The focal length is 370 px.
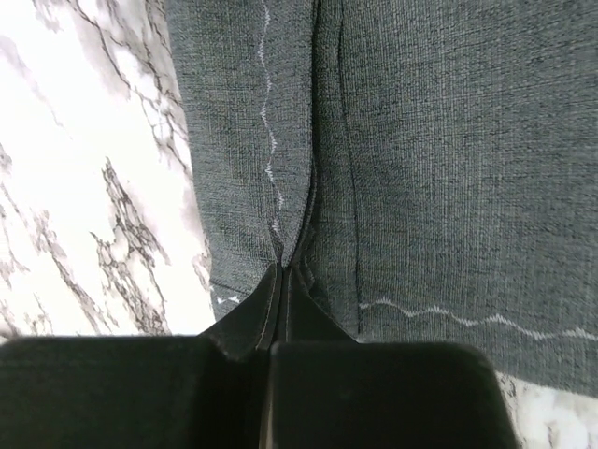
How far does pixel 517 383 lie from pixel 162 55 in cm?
21.7

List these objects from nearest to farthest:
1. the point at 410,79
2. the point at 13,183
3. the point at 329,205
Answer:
the point at 410,79
the point at 329,205
the point at 13,183

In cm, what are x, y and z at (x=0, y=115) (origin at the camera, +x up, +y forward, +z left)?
(7.7, 24.7, 20.5)

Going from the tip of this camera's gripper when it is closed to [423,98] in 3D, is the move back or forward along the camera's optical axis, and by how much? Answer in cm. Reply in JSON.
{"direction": "back", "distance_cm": 2.2}

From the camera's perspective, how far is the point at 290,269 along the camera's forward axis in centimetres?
13.9

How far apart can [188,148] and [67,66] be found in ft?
0.309

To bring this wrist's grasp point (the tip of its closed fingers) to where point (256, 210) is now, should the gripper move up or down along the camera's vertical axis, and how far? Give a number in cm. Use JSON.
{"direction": "up", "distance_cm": 2.7}

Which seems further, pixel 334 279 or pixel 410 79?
pixel 334 279

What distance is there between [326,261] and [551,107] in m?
0.096

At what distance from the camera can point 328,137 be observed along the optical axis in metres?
0.144

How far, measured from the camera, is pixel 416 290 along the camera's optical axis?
5.80 inches

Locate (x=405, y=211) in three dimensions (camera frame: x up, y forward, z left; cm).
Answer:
(0.7, 14.1, -4.0)

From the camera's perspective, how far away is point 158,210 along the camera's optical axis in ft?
0.682

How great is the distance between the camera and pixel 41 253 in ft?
0.895

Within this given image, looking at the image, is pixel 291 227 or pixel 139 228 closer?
pixel 291 227

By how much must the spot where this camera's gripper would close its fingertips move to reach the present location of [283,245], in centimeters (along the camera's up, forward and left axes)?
(1.2, 1.1, 0.1)

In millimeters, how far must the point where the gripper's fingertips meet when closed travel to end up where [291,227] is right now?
21

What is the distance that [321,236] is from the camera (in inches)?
6.12

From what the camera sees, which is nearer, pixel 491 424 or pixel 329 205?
pixel 491 424

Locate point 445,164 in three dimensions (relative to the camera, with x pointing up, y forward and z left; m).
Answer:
(0.023, 0.130, -0.051)

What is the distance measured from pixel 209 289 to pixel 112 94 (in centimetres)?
12.0

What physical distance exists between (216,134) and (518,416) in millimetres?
178

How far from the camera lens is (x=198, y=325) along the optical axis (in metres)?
0.220

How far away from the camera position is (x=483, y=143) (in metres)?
0.124

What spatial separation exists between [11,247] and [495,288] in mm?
341

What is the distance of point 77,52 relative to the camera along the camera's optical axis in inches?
7.91

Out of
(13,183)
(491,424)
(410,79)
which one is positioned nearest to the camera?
(491,424)
